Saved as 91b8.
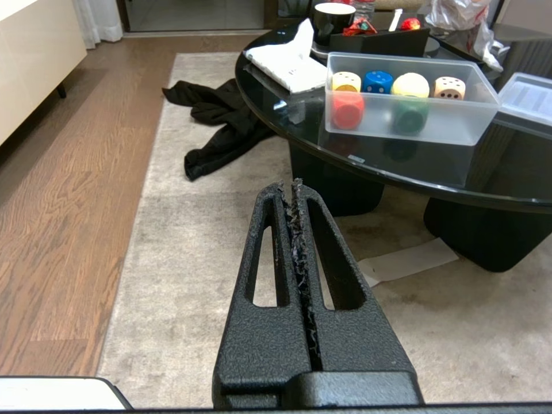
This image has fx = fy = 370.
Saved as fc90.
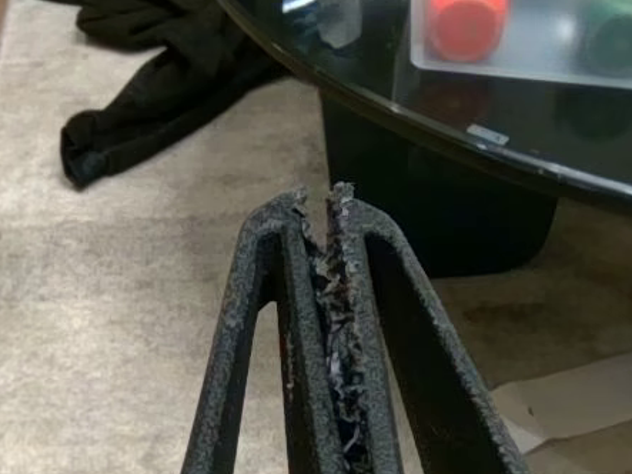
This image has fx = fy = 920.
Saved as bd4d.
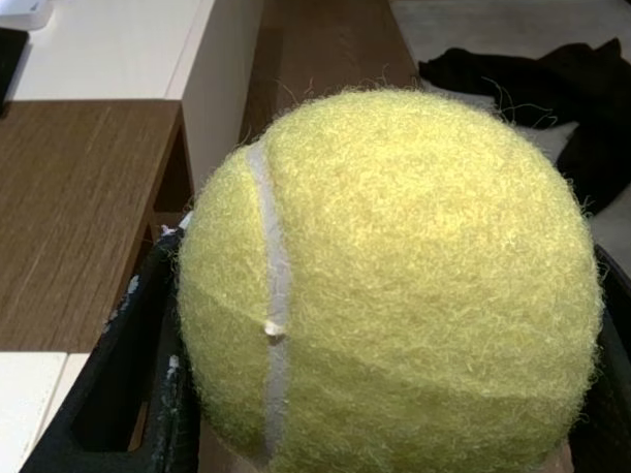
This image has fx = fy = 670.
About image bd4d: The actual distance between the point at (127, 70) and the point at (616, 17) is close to 1680 millimetres.
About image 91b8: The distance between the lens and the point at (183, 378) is 723 millimetres.
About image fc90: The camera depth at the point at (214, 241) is 1110 millimetres.
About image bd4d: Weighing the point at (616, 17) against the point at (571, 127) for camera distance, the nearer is the point at (571, 127).
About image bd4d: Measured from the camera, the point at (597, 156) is 1316 millimetres away.
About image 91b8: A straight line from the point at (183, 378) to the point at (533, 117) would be 797 millimetres long.
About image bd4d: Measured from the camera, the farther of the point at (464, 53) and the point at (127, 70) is the point at (464, 53).
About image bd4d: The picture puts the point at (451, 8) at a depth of 2051 millimetres.
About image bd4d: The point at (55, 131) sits 669 millimetres from the camera.
